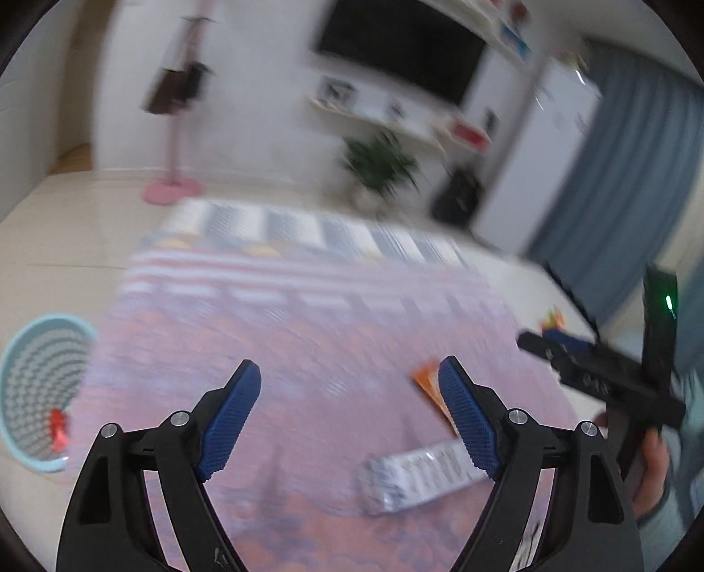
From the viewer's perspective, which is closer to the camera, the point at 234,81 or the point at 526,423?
the point at 526,423

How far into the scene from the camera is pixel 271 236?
491 millimetres

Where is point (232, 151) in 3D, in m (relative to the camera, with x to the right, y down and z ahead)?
(-0.728, -0.823, 1.420)

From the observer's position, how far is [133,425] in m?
0.17

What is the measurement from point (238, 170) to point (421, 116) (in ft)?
4.13

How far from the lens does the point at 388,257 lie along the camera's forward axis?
56.7cm

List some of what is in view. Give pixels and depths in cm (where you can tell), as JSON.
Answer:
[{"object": "red scrap", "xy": [59, 431]}, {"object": "pink rug", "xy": [270, 335], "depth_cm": 32.2}, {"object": "orange wrapper", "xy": [424, 382], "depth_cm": 33.6}, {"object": "silver printed wrapper", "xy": [417, 480], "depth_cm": 22.0}, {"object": "light blue basket", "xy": [34, 380]}]

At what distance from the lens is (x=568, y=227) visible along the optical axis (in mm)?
1708

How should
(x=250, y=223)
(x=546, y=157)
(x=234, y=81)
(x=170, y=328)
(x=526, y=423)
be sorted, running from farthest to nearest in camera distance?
(x=546, y=157) → (x=234, y=81) → (x=250, y=223) → (x=170, y=328) → (x=526, y=423)

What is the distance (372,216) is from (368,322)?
141.3cm

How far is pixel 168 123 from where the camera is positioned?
1.15 m

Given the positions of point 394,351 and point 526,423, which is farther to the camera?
point 394,351

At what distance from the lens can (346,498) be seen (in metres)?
0.20

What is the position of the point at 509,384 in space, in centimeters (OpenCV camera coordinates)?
(26.4, 16.2, 38.4)

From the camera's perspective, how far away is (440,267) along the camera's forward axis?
60.6cm

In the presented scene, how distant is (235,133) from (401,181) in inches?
41.21

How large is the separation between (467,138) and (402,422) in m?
1.95

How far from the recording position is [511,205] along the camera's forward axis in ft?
5.90
